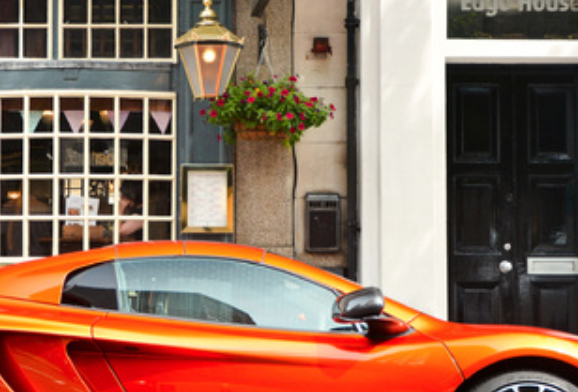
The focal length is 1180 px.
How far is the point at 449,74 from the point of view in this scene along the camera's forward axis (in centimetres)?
1106

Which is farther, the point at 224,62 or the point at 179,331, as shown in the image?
the point at 224,62

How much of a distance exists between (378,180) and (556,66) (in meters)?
2.05

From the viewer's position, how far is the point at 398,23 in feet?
34.8

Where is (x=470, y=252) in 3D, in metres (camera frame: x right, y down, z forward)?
(1.62, 0.51, 10.89)

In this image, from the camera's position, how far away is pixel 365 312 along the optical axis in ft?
16.3

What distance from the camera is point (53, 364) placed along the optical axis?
4.93 meters

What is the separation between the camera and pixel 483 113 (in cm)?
1104

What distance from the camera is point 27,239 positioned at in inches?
408

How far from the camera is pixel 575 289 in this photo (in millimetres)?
10991

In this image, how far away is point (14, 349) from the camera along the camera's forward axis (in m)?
4.94

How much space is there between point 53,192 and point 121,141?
756mm

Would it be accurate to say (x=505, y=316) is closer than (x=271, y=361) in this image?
No

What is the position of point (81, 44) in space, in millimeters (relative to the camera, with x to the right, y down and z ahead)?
(-1881, -1384, 10663)

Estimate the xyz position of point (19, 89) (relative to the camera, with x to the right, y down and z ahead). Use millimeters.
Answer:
(-2394, -957, 10394)

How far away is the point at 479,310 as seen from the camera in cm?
1082

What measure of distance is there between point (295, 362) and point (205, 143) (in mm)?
5640

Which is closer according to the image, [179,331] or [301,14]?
[179,331]

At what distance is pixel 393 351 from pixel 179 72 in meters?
5.91

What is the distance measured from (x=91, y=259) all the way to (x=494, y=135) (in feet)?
21.0

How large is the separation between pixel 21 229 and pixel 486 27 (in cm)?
456
